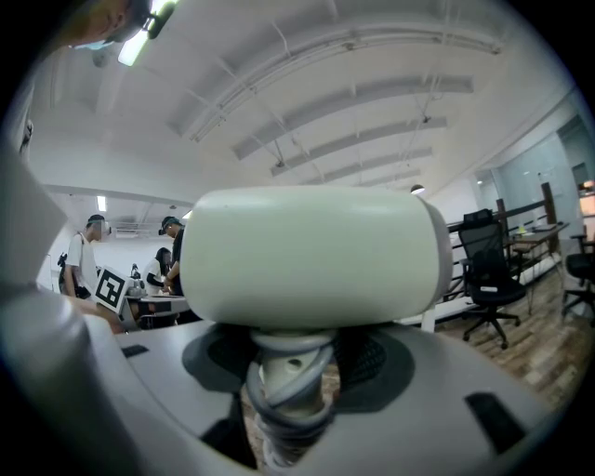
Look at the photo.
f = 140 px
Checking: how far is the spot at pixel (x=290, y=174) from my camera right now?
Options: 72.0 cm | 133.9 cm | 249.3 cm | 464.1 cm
464.1 cm

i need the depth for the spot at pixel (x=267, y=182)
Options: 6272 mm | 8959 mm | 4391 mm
4391 mm

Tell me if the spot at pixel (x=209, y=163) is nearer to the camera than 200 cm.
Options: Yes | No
No

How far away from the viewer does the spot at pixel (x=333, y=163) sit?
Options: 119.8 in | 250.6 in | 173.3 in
173.3 in

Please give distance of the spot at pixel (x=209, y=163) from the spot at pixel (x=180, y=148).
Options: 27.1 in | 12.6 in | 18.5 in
27.1 in

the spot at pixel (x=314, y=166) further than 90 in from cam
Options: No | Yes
Yes

